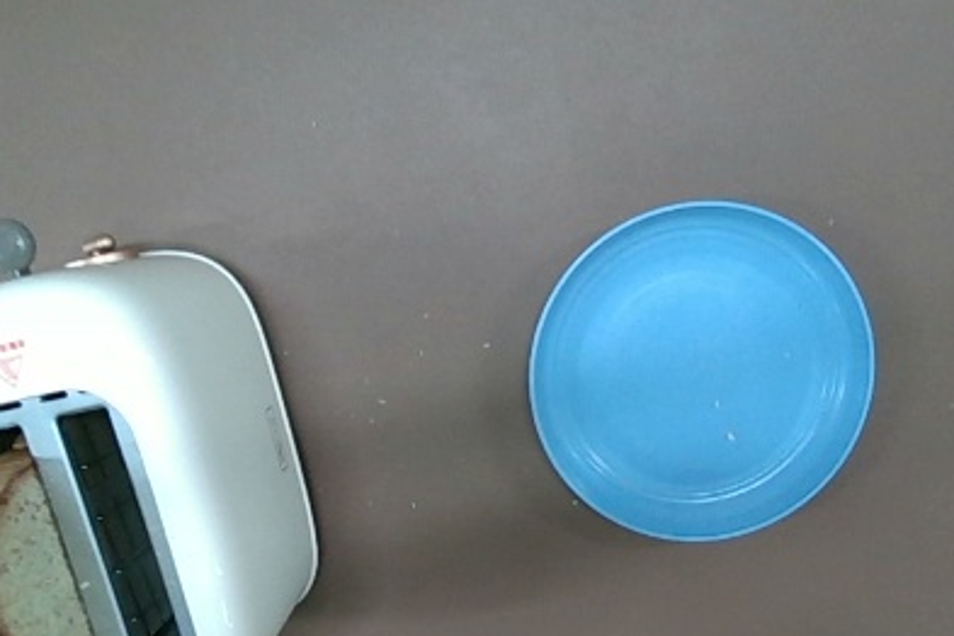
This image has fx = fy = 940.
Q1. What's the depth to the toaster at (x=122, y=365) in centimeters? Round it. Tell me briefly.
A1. Somewhere near 41 cm.

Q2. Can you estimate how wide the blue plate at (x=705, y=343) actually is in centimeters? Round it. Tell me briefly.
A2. The blue plate at (x=705, y=343): about 20 cm.

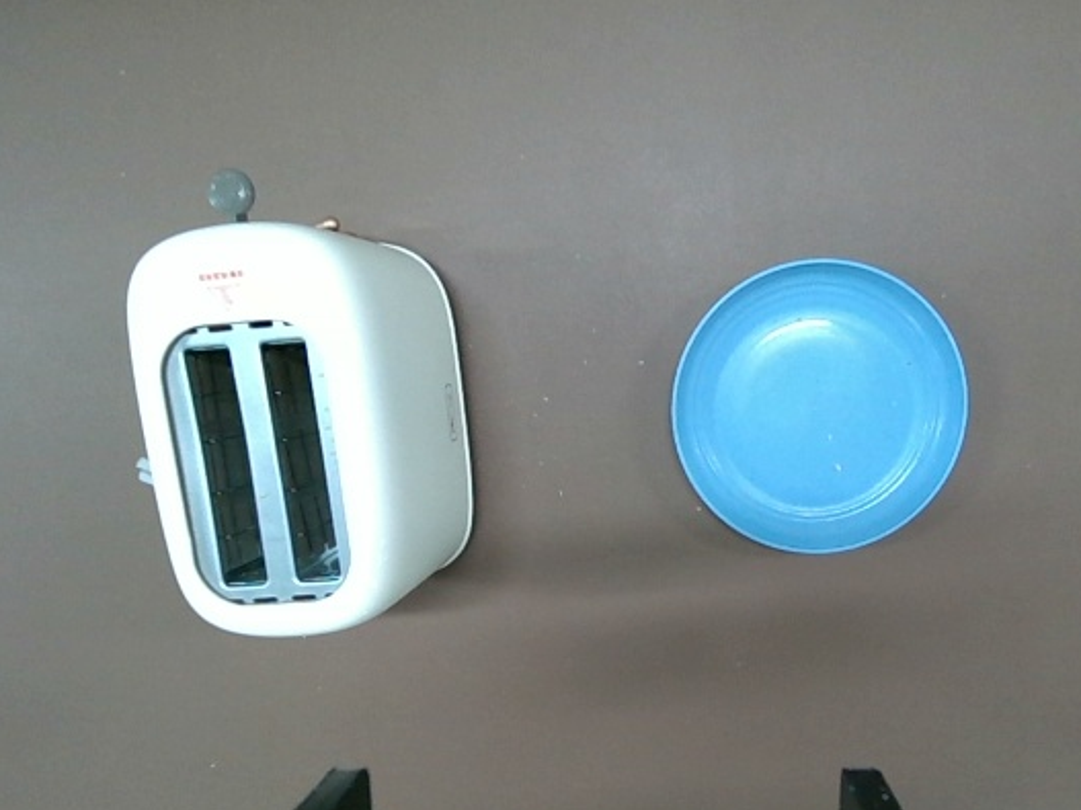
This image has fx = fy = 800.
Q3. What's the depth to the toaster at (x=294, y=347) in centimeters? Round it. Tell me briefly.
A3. Somewhere near 42 cm.

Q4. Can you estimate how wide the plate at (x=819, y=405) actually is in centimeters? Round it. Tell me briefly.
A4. The plate at (x=819, y=405): about 20 cm.

